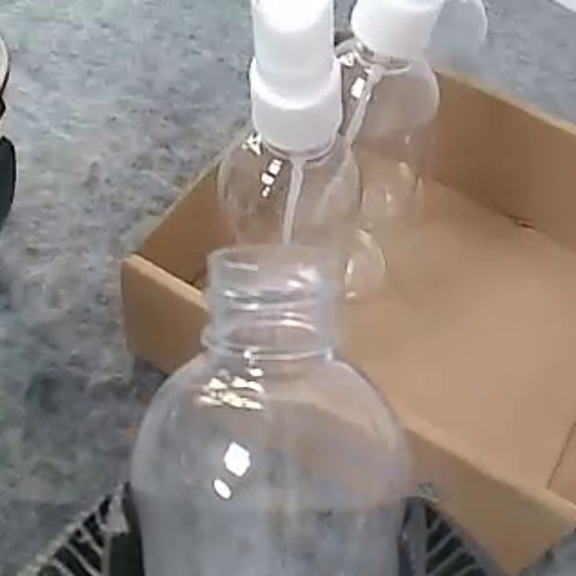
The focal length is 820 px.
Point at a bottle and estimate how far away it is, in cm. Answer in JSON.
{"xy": [269, 467], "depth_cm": 12.0}
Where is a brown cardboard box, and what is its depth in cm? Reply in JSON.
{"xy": [538, 280], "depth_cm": 32.2}
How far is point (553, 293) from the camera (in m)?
0.320
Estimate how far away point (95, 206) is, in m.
0.328
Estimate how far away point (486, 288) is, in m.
0.318
